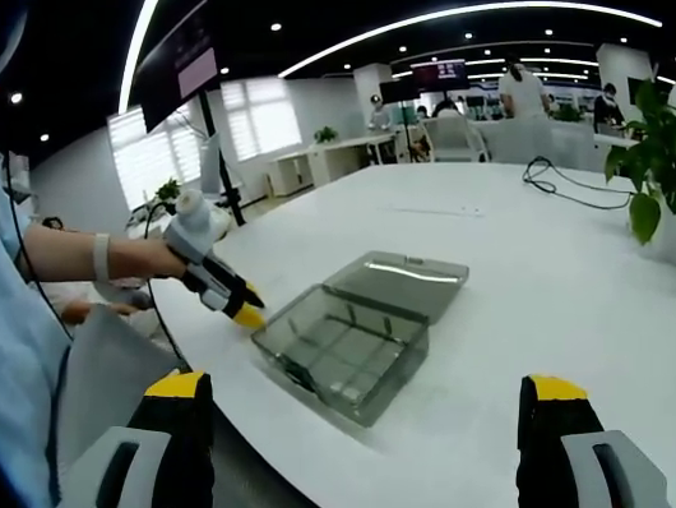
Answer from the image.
The distance between the lens and point (320, 162) is 3929 millimetres.
When point (411, 384) and point (316, 338) are compared by distance to the camera, the closer is point (411, 384).
In the comparison between point (566, 178) and point (263, 208), the closer to the camera is point (566, 178).
The z-distance from the camera to point (457, 396) is 200 millimetres.
From point (357, 202) to point (320, 162) it is 3364 millimetres.
Measured point to point, point (457, 396) and point (263, 208) are 4599 millimetres apart.
The distance between the camera and point (357, 202) comes out to 813 millimetres.
